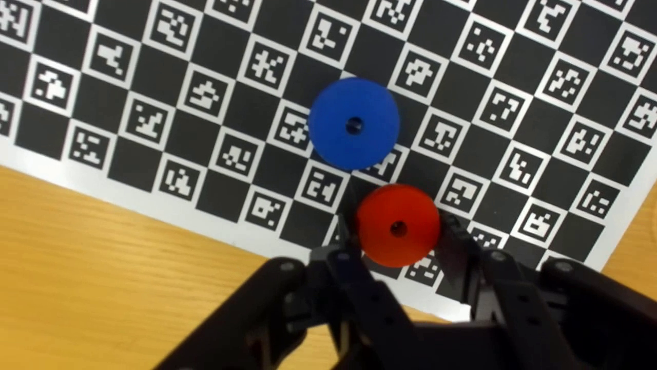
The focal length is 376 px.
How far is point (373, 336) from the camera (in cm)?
8.3
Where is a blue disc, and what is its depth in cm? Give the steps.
Location: (354, 136)
Endpoints: (354, 77), (354, 170)
Apparent span = 170 - 77 = 93 px
Actual span ≈ 3.7 cm
Depth = focal length × actual span / apparent span = 376 × 3.7 / 93 = 15.0 cm
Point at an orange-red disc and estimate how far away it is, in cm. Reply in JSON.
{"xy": [399, 225], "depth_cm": 16.9}
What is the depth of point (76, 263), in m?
0.204
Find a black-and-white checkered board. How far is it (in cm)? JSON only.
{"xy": [153, 120], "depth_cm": 16.2}
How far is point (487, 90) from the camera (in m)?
0.161
